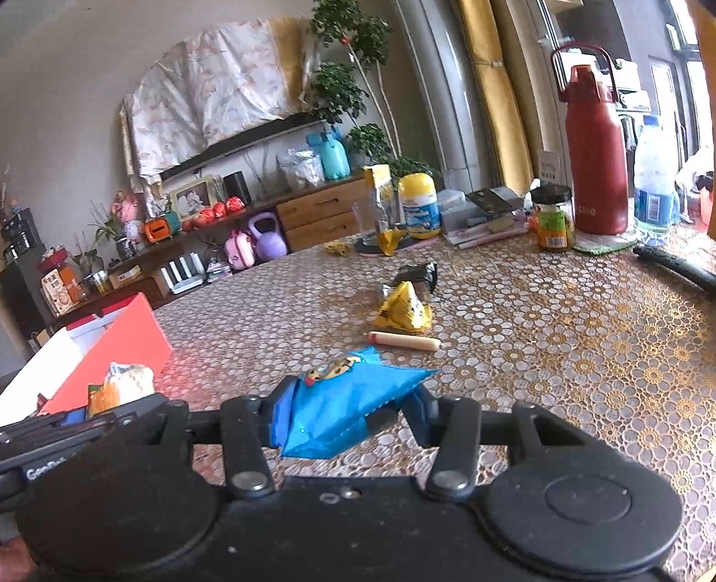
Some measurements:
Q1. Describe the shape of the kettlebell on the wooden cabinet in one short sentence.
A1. It has a rounded body with a looped handle on top.

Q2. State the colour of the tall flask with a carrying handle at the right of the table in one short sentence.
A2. The tall flask is red.

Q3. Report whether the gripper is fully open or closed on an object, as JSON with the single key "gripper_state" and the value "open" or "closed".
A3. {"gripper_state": "closed"}

Q4. What depth does the camera see the blue snack packet at pixel <345, 410> at? I need it in m. Leave out the unit.
A4. 0.11

